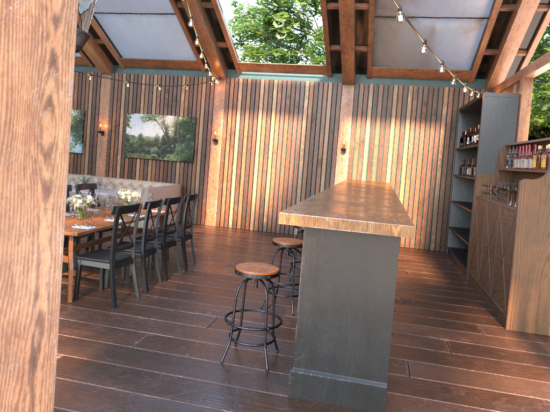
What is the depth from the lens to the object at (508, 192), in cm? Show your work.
Opposite edges: (507, 182), (508, 202)
Actual size parallel to the image plane ≈ 27.8 cm
Apparent size = √((508 - 507)² + (202 - 182)²) = 20 px
Focal length ≈ 480 px
Distance = focal length × actual size / apparent size = 480 × 27.8 / 20 = 667.2 cm
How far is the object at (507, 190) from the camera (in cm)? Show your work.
Opposite edges: (507, 182), (507, 199)
Actual size parallel to the image plane ≈ 25.5 cm
Apparent size = 199 - 182 = 17 px
Distance = focal length × actual size / apparent size = 480 × 25.5 / 17 = 720.0 cm
